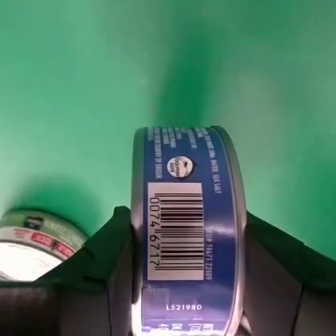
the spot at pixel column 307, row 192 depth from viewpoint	19.1cm
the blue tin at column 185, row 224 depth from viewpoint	8.5cm
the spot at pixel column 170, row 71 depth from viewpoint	14.3cm
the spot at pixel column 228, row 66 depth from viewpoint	13.9cm
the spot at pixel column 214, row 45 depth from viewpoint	13.3cm
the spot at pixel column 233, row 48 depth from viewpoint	13.3cm
